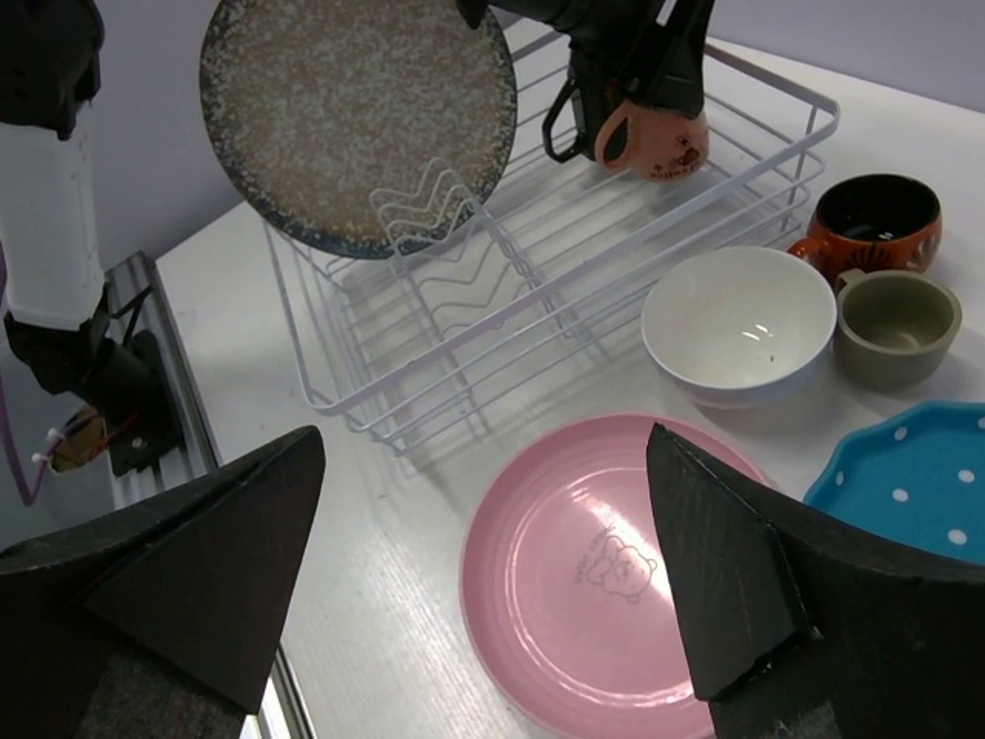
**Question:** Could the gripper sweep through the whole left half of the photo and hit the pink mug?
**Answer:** No.

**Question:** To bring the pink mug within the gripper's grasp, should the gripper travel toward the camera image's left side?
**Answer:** No.

